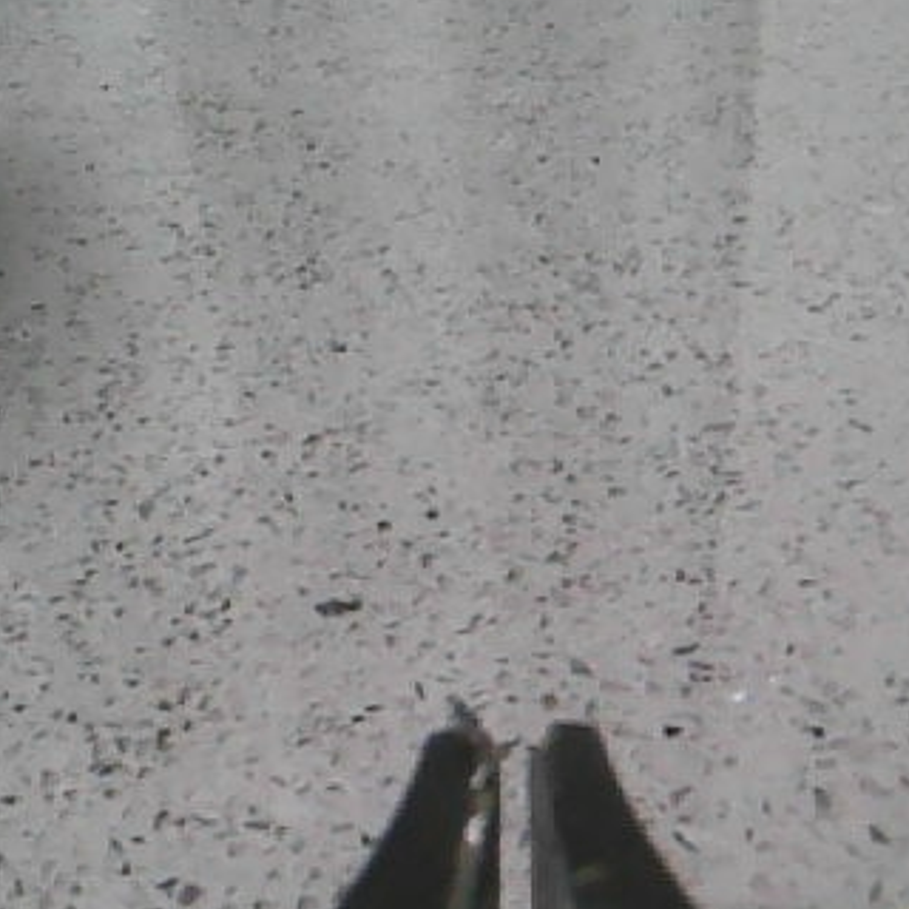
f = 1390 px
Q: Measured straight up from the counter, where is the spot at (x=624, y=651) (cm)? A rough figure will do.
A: 0 centimeters
